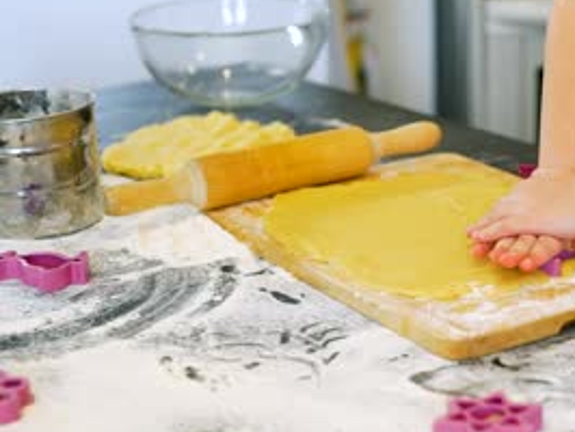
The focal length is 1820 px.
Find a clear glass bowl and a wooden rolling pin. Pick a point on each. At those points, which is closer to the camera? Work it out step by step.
Clear glass bowl: at (230, 46), depth ≈ 189.9 cm
Wooden rolling pin: at (271, 169), depth ≈ 155.6 cm
Compare the depths: 155.6 < 189.9
Closer to the camera: wooden rolling pin
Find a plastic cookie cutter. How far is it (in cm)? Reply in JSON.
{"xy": [487, 424], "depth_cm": 112.6}
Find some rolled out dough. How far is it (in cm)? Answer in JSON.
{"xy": [398, 232], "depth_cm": 144.3}
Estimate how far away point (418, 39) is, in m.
2.531
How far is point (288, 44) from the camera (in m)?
1.909
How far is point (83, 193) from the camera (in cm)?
150.1
